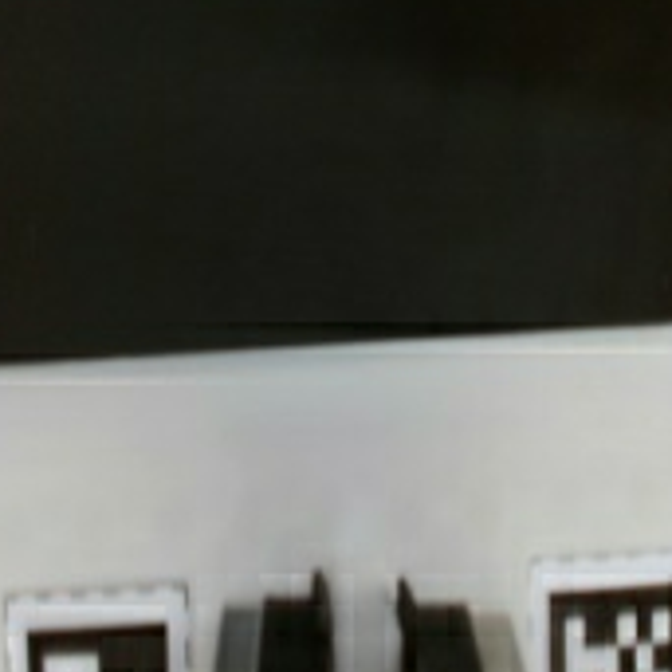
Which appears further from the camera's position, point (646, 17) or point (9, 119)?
point (646, 17)

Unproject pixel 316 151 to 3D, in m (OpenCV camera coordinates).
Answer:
(-0.005, -0.028, 0.163)

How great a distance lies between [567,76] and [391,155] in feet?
0.180

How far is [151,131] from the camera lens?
0.497 ft

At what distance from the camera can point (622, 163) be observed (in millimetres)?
189

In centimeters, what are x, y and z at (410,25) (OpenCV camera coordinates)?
(2.0, -4.7, 16.5)

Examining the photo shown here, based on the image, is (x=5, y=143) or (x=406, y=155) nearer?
(x=5, y=143)

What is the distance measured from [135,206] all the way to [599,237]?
13.5 centimetres

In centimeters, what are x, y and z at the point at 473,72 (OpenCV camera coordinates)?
(3.8, -4.1, 17.2)

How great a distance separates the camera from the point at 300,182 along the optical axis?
16.3cm

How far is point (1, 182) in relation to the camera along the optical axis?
0.144 m

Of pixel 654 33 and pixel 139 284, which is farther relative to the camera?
pixel 654 33

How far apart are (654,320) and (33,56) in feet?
0.603

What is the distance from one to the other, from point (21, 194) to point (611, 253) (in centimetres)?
16.5

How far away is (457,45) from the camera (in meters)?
0.170

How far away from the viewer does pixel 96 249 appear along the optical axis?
0.499 feet

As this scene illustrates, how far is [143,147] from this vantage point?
152mm

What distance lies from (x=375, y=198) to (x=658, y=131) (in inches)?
3.58

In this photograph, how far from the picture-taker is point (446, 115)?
0.563ft

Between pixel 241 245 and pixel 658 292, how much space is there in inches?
5.21

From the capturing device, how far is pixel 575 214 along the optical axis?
187mm
